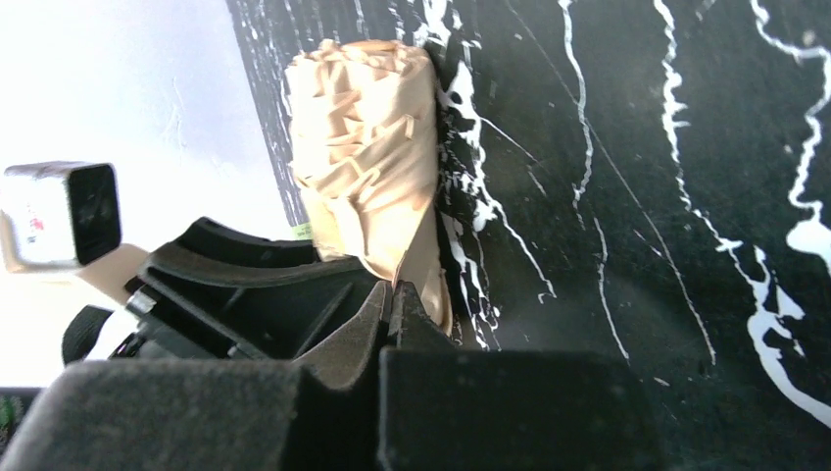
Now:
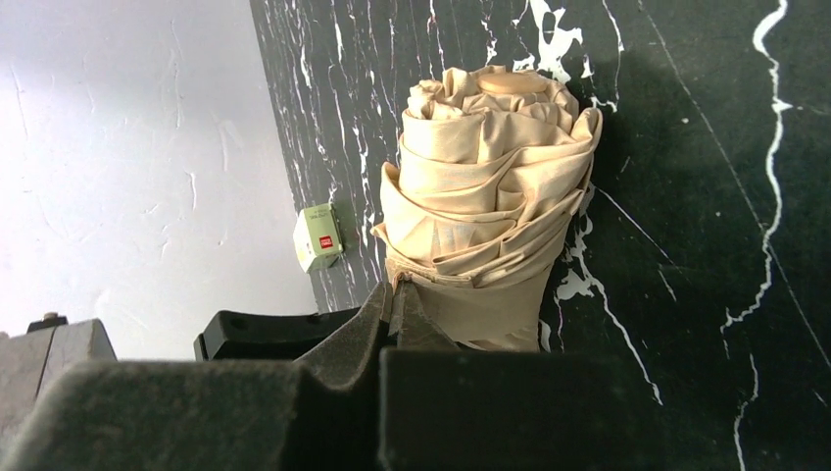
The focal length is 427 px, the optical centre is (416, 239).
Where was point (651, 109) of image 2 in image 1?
[498, 36]
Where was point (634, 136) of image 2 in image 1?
[493, 63]
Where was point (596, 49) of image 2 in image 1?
[459, 2]
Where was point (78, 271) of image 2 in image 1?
hidden
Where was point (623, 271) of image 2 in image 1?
[509, 184]
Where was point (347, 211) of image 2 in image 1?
hidden
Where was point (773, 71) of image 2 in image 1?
out of view
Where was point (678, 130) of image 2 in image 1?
[516, 45]
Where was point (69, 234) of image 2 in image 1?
hidden
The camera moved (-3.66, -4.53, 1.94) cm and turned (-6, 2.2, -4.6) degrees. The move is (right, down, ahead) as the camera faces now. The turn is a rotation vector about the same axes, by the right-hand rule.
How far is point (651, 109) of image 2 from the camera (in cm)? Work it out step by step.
In image 1: (498, 36)
Lens distortion: small
Corrected for the turn = (498, 36) rotated by (6, -2.2, 4.6) degrees = (504, -13)
Shift in x = 504 - 651 = -147 px
Pixels from centre = 504 - 416 = 88 px
Depth = (focal length · move right - pixels from centre · move ahead) / shift = (427 · (-3.66) - 88 · 1.94) / (-147) = (-1562.82 - 170.72) / (-147) = -1733.54 / (-147) = 11.8 cm
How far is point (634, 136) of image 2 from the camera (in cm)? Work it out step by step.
In image 1: (493, 63)
Lens distortion: small
Corrected for the turn = (493, 63) rotated by (6, -2.2, 4.6) degrees = (496, 16)
Shift in x = 496 - 634 = -138 px
Pixels from centre = 496 - 416 = 80 px
Depth = (focal length · move right - pixels from centre · move ahead) / shift = (427 · (-3.66) - 80 · 1.94) / (-138) = (-1562.82 - 155.2) / (-138) = -1718.02 / (-138) = 12.4 cm
